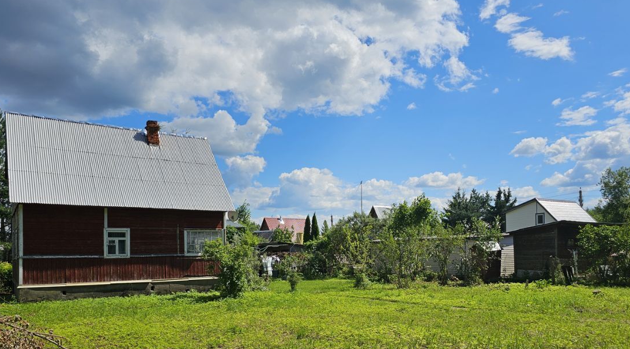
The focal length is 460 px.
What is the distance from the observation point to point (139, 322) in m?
11.8

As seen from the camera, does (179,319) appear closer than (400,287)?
Yes

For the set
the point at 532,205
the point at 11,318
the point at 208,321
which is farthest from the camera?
the point at 532,205

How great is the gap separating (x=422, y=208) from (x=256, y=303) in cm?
1907

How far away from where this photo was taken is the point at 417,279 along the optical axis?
21223 mm

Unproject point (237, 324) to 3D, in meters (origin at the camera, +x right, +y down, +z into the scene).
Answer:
(-1.89, 3.66, 11.24)

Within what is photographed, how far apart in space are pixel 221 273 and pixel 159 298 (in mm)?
2458

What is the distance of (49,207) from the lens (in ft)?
58.6

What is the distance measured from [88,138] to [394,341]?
713 inches

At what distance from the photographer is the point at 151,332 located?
34.4ft

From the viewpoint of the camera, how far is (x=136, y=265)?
19044 millimetres

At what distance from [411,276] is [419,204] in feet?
34.6

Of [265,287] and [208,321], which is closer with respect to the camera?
[208,321]

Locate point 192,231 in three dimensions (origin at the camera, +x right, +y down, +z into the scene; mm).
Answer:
(-5457, 2537, 20706)

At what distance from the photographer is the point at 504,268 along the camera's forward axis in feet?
85.7

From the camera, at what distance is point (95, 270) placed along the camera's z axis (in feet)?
59.9

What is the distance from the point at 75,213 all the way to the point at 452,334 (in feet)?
50.3

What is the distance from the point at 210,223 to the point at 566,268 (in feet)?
53.7

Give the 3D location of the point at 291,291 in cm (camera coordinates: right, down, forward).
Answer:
(-95, 486, 1914)

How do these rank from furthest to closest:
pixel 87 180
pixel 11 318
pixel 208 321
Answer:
1. pixel 87 180
2. pixel 208 321
3. pixel 11 318

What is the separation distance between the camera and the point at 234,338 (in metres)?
9.64

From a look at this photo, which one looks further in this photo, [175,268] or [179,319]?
[175,268]

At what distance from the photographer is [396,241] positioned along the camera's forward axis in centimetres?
2161
